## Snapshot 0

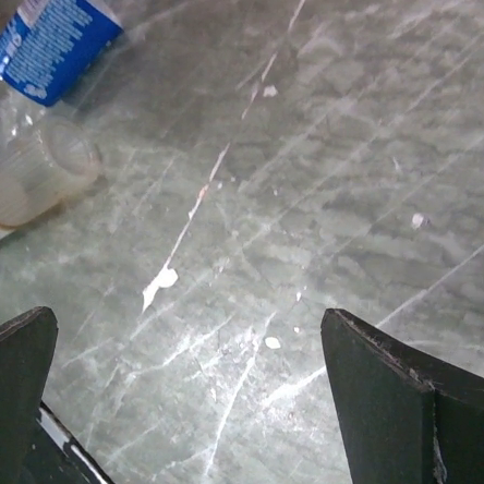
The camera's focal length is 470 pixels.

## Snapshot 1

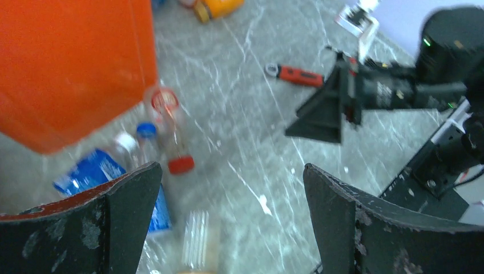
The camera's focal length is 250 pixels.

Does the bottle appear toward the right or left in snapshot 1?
left

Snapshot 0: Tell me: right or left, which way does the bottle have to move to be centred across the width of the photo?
right

